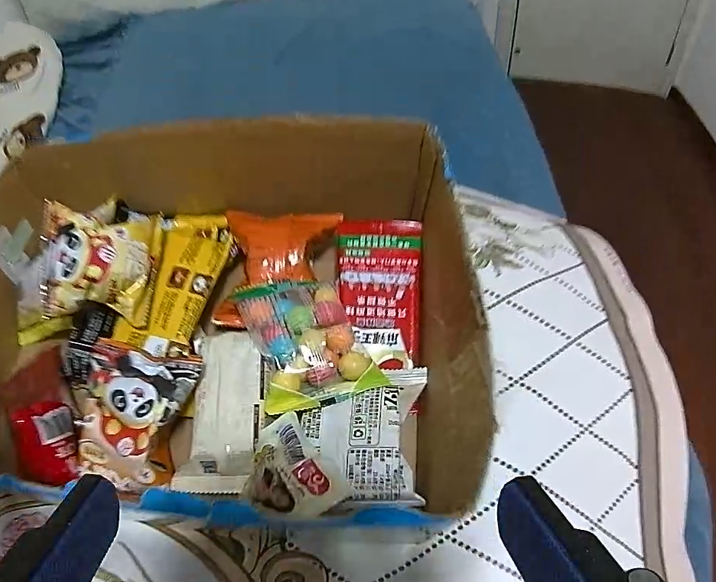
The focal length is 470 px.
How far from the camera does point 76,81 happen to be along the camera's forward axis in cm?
113.0

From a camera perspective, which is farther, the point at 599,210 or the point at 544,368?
the point at 599,210

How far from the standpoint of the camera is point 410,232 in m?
0.336

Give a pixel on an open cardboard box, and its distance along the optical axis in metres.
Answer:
(455, 314), 0.255 metres

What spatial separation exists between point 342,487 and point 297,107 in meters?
0.906

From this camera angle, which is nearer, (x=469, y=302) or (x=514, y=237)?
(x=469, y=302)

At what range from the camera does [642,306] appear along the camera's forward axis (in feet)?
1.220

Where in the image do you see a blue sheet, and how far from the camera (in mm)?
(310, 54), 1086 mm

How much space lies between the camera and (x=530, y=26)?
5.071 feet

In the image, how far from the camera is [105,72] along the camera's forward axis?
44.77 inches

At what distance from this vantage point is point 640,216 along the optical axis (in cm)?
136.6

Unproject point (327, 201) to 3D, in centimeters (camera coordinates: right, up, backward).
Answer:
(-2.2, 6.9, -36.0)

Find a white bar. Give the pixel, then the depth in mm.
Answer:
(224,408), 267 mm

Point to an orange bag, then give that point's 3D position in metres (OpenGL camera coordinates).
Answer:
[281,249], at (-0.051, 0.028, -0.315)

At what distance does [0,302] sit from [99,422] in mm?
147

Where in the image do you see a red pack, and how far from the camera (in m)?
(42,432), 0.231 m

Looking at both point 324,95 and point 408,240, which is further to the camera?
point 324,95

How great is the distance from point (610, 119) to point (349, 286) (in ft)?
5.917

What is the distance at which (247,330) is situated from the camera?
1.056ft

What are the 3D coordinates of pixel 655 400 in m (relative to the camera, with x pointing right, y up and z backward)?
(0.232, -0.075, -0.304)

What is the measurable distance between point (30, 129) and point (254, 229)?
1.101 m

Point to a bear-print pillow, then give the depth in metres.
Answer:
(5,95), 0.974 metres

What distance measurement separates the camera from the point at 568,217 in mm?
1345
